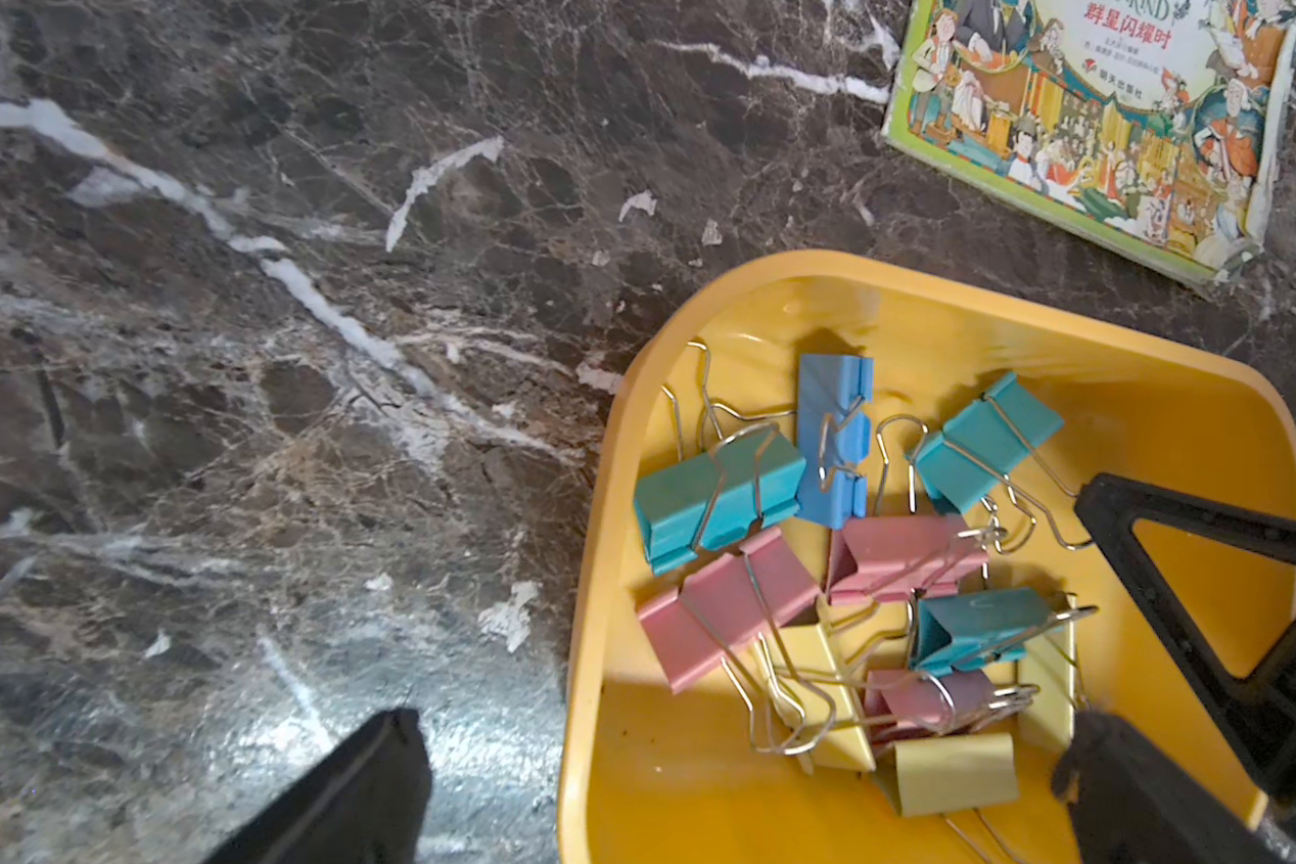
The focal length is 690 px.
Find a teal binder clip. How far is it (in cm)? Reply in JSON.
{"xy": [968, 457], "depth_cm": 23.6}
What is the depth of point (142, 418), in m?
0.165
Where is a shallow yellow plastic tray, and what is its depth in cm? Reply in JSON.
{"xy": [737, 862], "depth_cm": 18.6}
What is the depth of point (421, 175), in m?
0.187
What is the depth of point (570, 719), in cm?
14.0
